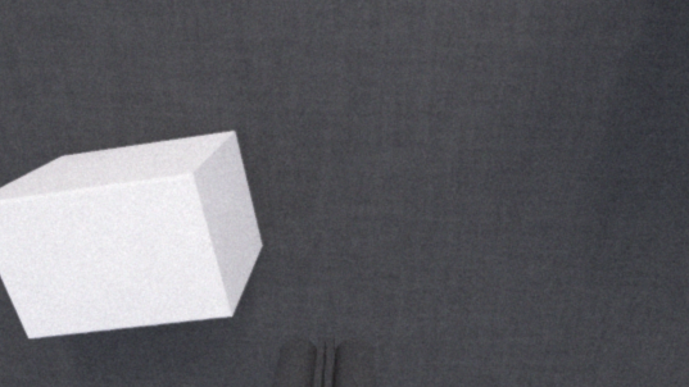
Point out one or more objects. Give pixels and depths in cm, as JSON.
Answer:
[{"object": "block", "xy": [125, 236], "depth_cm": 12.6}]

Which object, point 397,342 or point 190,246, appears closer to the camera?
point 190,246

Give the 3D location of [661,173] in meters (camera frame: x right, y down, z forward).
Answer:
(0.100, -0.006, 0.159)

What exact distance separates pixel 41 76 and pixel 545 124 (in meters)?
0.158

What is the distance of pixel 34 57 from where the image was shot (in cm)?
15.3

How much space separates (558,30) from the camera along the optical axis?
5.68 inches

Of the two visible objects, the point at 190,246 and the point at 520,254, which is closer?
the point at 190,246

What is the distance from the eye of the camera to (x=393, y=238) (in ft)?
0.561

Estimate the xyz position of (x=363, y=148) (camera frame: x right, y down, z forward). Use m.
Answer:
(0.006, -0.015, 0.160)

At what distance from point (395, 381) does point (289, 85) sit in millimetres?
118

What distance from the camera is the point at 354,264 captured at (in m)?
0.175

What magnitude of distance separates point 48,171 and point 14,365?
0.100 m

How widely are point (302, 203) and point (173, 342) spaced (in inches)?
3.04

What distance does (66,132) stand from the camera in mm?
162

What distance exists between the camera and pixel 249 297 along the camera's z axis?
18.2cm

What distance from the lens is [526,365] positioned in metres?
0.188

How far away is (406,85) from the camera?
0.498ft
